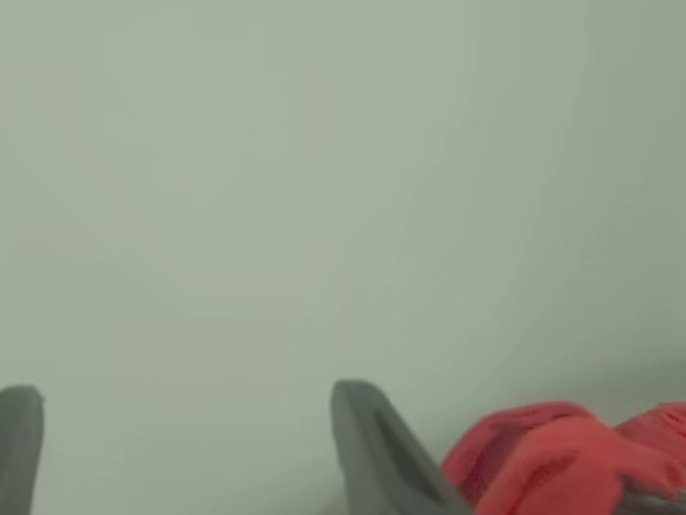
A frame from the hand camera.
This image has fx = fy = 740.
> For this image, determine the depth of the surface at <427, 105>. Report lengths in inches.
29.9in
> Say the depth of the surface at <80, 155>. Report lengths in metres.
0.528m
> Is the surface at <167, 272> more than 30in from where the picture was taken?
no
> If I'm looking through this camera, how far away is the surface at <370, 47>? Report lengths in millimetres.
695mm
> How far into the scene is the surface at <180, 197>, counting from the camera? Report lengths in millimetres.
596mm
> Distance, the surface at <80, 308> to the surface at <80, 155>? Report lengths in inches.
4.6in
